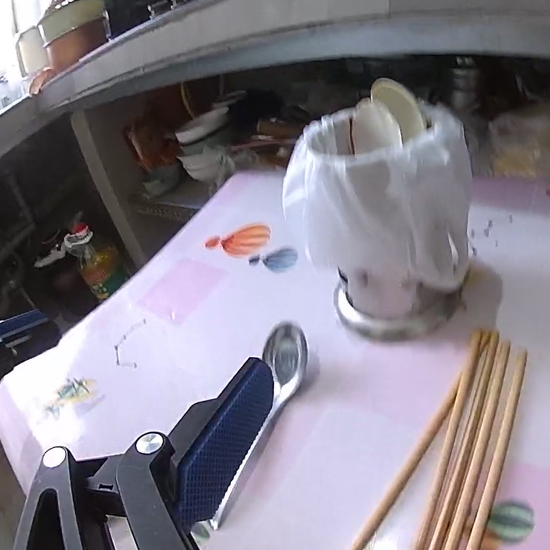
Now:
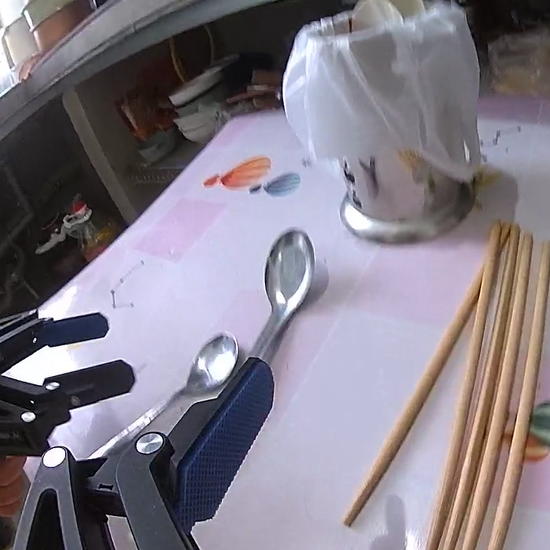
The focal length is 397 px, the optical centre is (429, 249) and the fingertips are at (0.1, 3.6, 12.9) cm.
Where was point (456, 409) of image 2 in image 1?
[426, 500]
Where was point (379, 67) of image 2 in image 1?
[373, 190]
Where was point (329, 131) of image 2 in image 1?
[325, 244]
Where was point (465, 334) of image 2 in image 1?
[439, 436]
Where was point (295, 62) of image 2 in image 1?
[295, 171]
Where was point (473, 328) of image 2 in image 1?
[447, 431]
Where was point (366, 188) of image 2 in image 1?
[358, 288]
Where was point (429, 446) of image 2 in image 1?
[399, 534]
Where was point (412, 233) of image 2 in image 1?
[399, 330]
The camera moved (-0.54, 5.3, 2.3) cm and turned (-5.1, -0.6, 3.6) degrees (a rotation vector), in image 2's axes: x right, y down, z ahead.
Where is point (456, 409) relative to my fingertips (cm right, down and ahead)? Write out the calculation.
In image 1: (426, 500)
Lens distortion: too large to triangulate
Depth by eye ≈ 20.7 cm
Right of the camera ≈ 1.5 cm
Down from the camera ≈ 8.8 cm
Offset = (right, down, depth) − fingertips = (1.5, 8.8, 20.7) − (0.1, 3.6, 12.9) = (1.4, 5.2, 7.8) cm
Would closing now pinch that exact spot? no
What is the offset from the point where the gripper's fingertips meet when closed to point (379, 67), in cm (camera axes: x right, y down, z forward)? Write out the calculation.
In image 1: (373, 190)
Lens distortion: too large to triangulate
Depth by eye ≈ 21.6 cm
Right of the camera ≈ -3.0 cm
Down from the camera ≈ -10.8 cm
Offset = (right, down, depth) − fingertips = (-3.0, -10.8, 21.6) − (0.1, 3.6, 12.9) = (-3.1, -14.4, 8.7) cm
Would closing now pinch that exact spot? no
